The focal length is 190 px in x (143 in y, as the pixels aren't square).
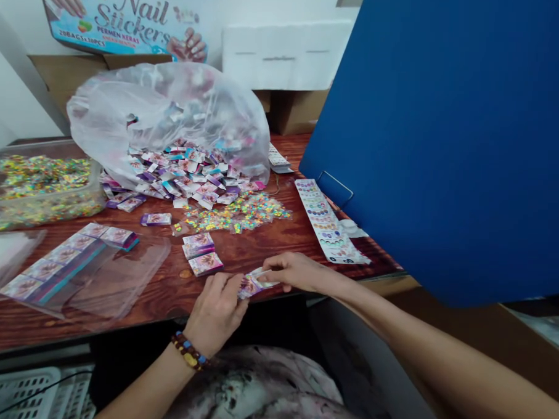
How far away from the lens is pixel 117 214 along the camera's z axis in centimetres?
43.8

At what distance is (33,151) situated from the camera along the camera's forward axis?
1.559 ft

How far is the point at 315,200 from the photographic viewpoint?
59.7cm

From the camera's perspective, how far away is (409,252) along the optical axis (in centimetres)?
62.0

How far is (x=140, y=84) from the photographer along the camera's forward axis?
1.733 ft

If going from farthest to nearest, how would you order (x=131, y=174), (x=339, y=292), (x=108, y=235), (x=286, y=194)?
(x=286, y=194), (x=131, y=174), (x=108, y=235), (x=339, y=292)

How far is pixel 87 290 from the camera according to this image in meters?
0.28

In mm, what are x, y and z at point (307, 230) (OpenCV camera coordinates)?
(65, 72, 537)

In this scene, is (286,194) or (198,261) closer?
(198,261)

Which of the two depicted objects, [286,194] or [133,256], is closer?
[133,256]

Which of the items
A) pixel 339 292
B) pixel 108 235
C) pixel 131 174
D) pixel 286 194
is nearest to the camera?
pixel 339 292

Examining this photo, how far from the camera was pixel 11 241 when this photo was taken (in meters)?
0.29

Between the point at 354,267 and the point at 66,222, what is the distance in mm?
731

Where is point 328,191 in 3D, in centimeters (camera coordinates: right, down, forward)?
(13.6, -6.9, 65.4)

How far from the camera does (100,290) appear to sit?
0.943 ft

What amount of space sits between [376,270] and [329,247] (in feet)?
0.36

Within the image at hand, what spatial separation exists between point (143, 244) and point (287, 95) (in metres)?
1.05

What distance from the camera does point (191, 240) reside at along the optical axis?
1.223 feet

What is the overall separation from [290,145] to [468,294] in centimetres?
89.7

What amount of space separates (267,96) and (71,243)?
1098 millimetres

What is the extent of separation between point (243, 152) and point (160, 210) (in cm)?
34.5

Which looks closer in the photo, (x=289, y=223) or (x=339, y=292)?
(x=339, y=292)

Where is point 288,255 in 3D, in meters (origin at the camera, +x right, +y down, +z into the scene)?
(0.011, 0.092, 0.306)
